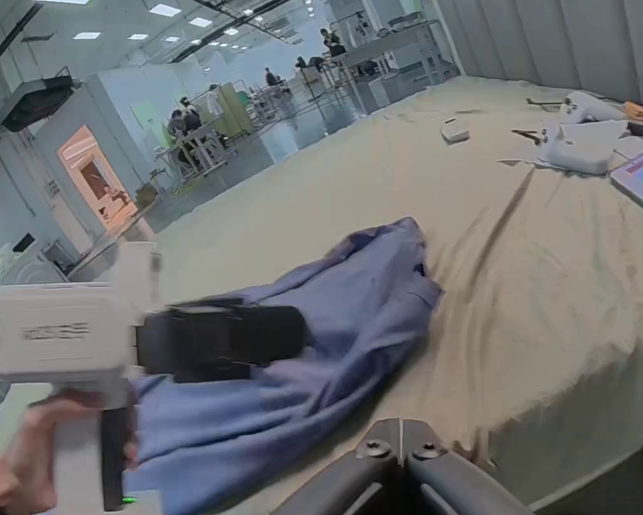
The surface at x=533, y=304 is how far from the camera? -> around 26.2cm
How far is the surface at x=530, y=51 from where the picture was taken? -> around 64.4cm
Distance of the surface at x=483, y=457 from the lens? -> around 20.4cm
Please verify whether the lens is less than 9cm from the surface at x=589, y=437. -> no
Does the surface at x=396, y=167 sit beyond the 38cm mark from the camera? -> yes
